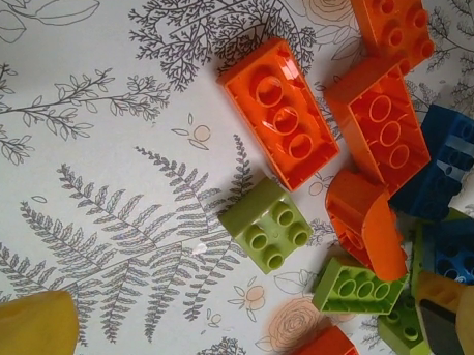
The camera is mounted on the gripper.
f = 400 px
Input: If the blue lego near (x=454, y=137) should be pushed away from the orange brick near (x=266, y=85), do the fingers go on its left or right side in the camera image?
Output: left
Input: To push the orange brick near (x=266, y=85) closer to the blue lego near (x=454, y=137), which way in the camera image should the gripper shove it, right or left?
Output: right
